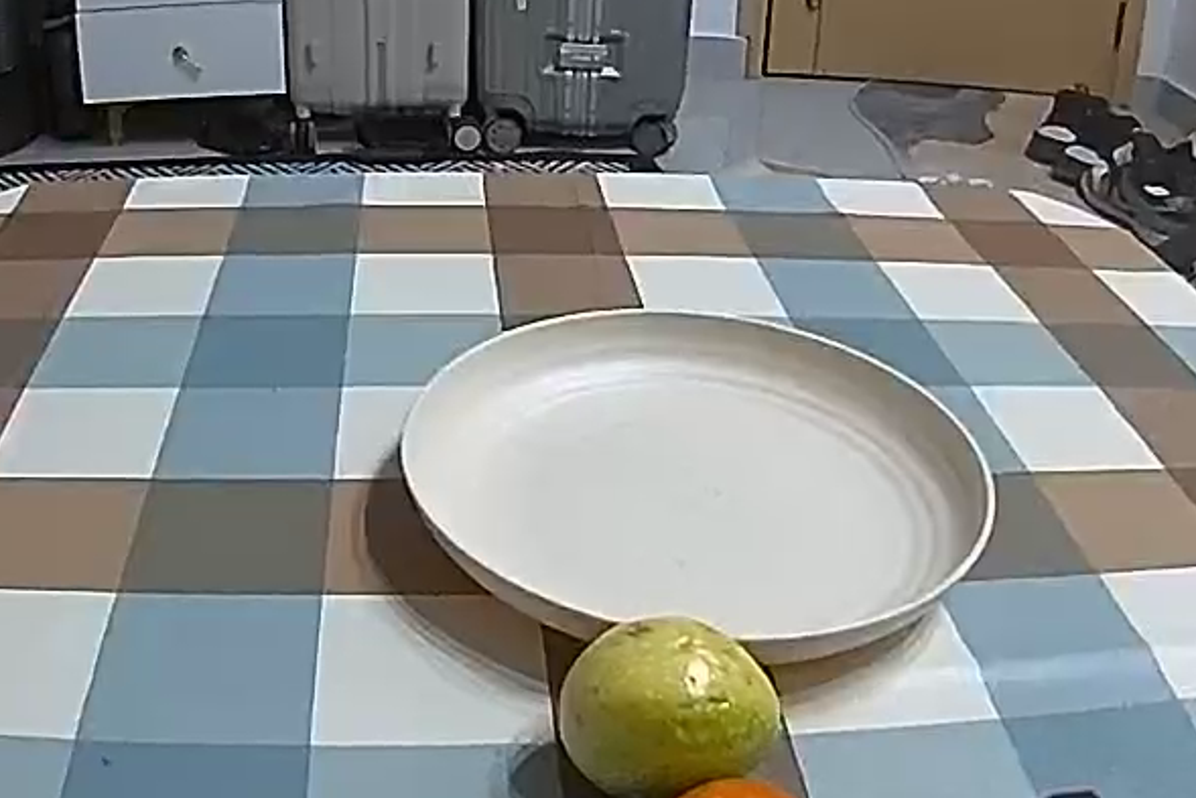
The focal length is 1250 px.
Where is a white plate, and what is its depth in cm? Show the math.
Pixel: (736, 474)
Edge pixels: (403, 439), (988, 522)
Span in the image = √((988 - 403)² + (522 - 439)²) = 591 px
Physical span ≈ 19.7 cm
Depth = focal length · physical span / span in the image = 1250 · 19.7 / 591 = 41.7 cm
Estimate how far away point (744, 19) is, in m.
2.433
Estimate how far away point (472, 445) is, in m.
0.437
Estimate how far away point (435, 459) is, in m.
0.417
